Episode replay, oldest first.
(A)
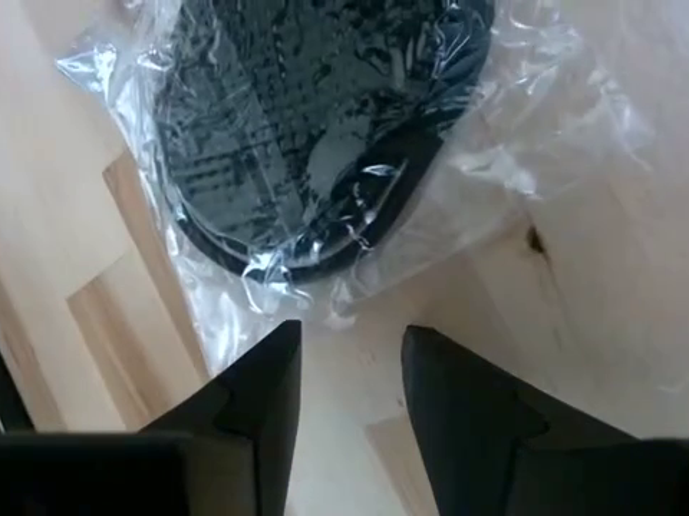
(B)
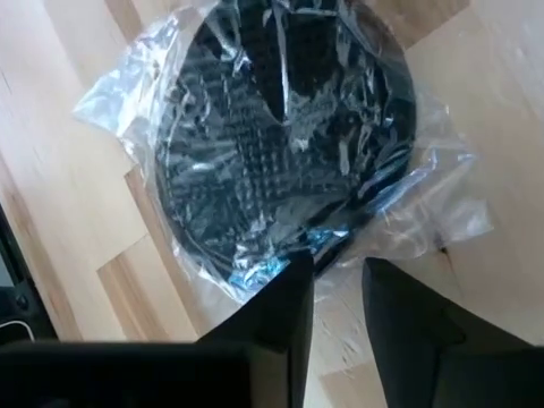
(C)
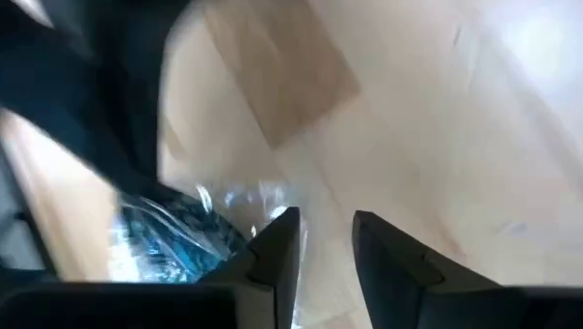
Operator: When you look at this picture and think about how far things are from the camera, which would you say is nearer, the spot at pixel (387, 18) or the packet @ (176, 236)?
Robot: The spot at pixel (387, 18).
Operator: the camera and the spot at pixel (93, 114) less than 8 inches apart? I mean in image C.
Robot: Yes.
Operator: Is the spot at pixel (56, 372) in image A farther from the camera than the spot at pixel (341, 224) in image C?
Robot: Yes.
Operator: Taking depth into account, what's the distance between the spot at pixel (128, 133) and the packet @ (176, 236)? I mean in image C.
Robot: 2.4 inches.
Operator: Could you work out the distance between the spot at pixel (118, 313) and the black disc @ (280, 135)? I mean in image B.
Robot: 4.6 inches.
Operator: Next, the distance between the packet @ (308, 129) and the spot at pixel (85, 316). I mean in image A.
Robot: 4.2 inches.
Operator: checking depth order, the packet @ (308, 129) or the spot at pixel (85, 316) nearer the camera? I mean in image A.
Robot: The packet @ (308, 129).
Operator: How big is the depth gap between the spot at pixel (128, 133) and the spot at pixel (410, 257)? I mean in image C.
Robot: 1.6 inches.
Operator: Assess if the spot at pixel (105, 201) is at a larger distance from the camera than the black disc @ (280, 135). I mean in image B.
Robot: Yes.
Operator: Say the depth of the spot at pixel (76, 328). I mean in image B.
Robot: 7.4 inches.
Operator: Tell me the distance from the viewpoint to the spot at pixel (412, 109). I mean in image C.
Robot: 4.4 inches.
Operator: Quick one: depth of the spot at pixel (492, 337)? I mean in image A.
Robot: 4.0 inches.
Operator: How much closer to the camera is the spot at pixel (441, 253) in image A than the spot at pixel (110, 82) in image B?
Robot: 1.9 inches.
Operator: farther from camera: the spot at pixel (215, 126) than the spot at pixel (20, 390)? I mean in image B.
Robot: Yes.
